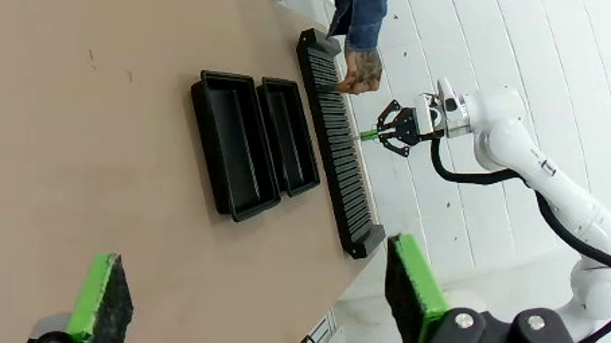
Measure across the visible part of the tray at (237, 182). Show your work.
Actual span ≈ 18.7 cm
Opposite edges: (219, 73), (251, 215)
Span in pixels = √((251 − 219)² + (215 − 73)²) = 146 px
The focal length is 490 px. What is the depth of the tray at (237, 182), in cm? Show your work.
Distance = focal length × actual span / span in pixels = 490 × 18.7 / 146 = 62.8 cm
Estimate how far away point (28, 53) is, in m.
0.384
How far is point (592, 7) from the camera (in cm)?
168.5
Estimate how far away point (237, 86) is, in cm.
68.4
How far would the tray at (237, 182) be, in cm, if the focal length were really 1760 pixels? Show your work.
Distance = focal length × actual span / span in pixels = 1760 × 18.7 / 146 = 225.4 cm
